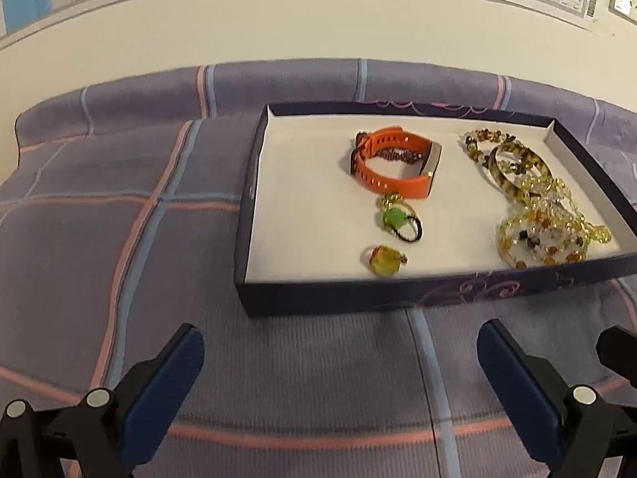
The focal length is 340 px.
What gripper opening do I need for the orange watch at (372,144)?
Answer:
6.0 centimeters
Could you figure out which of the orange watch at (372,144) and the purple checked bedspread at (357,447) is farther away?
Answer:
the orange watch
